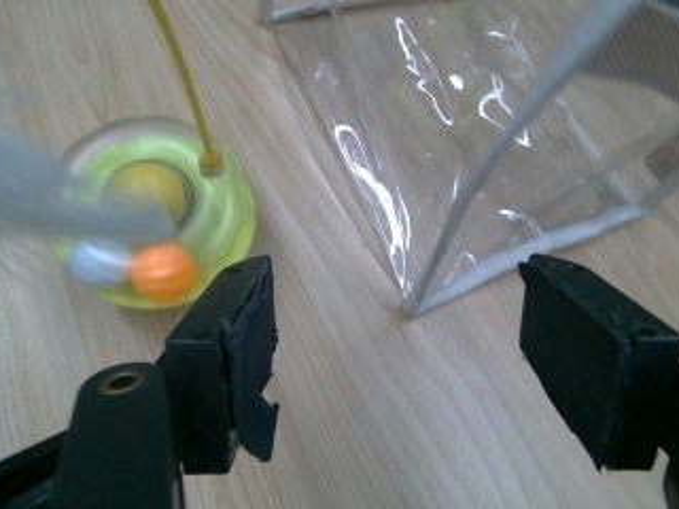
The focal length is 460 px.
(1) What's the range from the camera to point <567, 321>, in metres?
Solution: 0.080m
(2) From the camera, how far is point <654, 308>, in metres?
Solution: 0.280m
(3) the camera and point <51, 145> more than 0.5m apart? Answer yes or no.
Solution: no
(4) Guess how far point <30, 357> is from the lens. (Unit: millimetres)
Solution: 215mm
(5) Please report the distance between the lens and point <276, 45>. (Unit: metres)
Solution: 0.328m
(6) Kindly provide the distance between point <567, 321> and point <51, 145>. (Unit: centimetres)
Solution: 28.4cm
